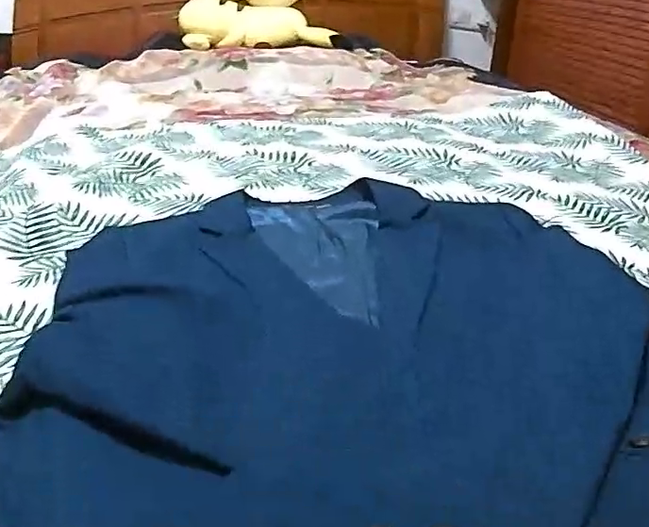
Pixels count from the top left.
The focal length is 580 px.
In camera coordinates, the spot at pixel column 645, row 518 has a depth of 220 mm.
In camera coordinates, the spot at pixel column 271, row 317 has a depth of 396 mm.
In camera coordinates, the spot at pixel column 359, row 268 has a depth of 477 mm.
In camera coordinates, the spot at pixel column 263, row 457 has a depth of 269 mm.
